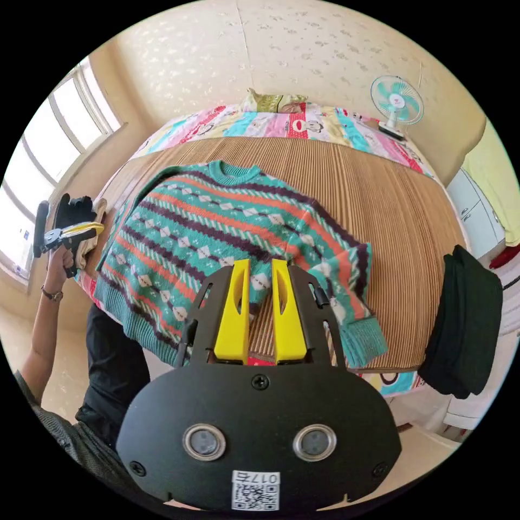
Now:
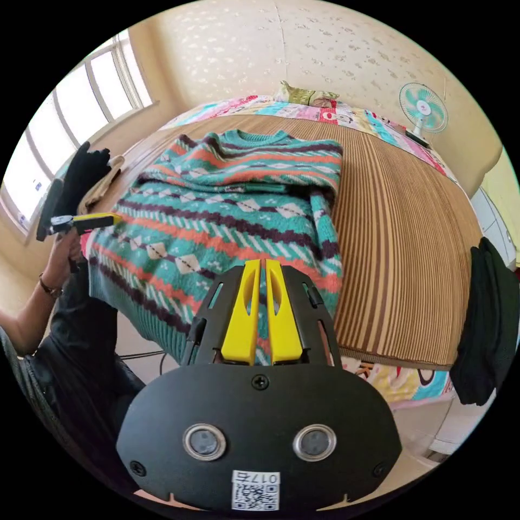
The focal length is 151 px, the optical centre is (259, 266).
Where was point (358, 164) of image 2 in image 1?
[328, 193]
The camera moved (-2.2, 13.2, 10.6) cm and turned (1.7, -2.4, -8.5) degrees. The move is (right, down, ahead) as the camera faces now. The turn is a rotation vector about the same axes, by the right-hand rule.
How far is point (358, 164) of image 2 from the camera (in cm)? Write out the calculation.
Same point in image 1: (328, 193)
Lens distortion: too large to triangulate
Depth ≈ 38.4 cm
